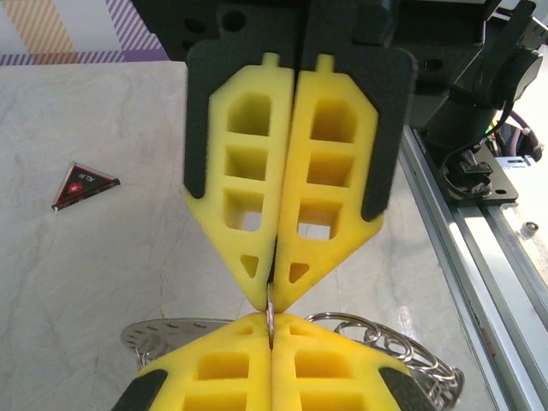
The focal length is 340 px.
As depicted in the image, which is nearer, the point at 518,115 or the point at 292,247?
the point at 292,247

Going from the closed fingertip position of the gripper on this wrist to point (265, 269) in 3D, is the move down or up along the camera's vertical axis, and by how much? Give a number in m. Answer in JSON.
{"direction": "up", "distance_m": 0.019}

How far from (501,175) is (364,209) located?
0.349m

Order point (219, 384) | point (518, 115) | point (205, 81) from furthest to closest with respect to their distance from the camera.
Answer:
point (518, 115)
point (205, 81)
point (219, 384)

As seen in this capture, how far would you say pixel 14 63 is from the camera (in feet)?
2.081

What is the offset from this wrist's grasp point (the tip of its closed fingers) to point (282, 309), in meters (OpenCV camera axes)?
(0.003, -0.008, -0.004)

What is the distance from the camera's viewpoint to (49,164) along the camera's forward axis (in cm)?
39.5

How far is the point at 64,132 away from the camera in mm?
437

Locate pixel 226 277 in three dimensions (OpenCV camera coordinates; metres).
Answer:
(-0.037, 0.062, 0.291)

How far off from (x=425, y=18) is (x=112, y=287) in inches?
11.42

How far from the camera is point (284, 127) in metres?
0.080

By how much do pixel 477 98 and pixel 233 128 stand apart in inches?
12.43

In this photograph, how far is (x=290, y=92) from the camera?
0.261 ft

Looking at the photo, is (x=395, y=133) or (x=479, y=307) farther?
(x=479, y=307)

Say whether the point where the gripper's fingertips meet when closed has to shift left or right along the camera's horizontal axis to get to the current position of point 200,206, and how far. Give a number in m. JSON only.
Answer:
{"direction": "left", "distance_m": 0.018}

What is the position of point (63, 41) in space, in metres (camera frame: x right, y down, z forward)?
(-0.380, -0.305, 0.614)

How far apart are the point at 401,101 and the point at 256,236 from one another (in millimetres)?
47

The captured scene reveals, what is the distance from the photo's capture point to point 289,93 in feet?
0.260

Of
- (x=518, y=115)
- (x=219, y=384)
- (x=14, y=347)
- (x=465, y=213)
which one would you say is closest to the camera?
(x=219, y=384)

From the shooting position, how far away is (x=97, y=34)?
606 millimetres

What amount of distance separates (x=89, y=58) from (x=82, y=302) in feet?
1.785

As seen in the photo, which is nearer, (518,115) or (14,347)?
(14,347)

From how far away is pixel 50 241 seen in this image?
1.052 ft

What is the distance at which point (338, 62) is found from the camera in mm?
76

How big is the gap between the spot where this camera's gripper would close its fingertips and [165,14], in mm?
95

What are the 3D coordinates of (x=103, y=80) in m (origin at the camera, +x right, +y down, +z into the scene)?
(-0.261, -0.198, 0.524)

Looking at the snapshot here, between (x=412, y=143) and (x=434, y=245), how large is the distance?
0.139 meters
